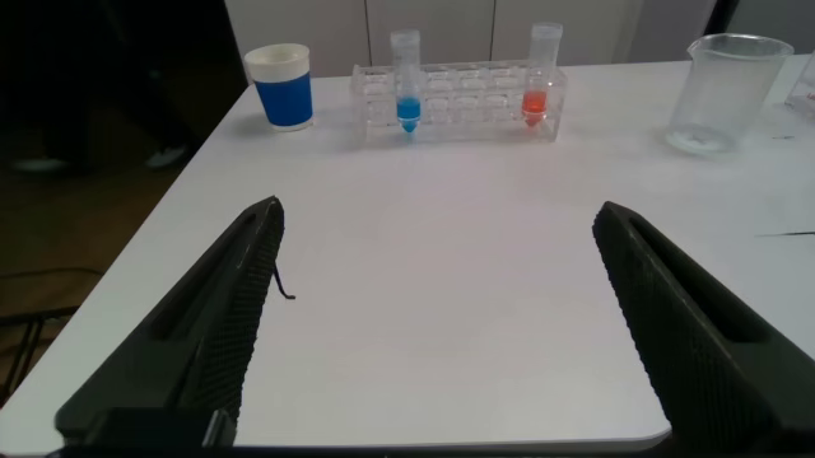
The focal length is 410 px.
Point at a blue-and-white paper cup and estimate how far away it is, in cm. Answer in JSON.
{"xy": [278, 61], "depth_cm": 52.0}
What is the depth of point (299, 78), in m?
0.499
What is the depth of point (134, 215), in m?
1.740
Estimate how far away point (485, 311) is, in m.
0.306
